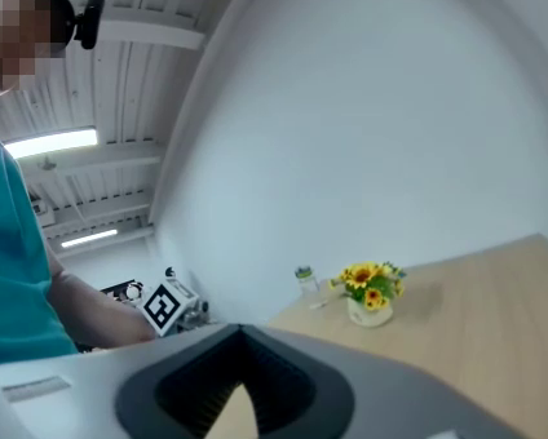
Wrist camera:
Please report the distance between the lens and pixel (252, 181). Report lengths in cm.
138.8 cm
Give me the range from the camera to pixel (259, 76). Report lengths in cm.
110.5 cm
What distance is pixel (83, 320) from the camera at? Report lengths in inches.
8.5 in
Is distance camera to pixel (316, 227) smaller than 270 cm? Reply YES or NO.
YES
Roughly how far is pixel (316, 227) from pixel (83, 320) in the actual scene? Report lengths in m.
1.051 m
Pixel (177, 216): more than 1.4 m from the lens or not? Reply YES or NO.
YES
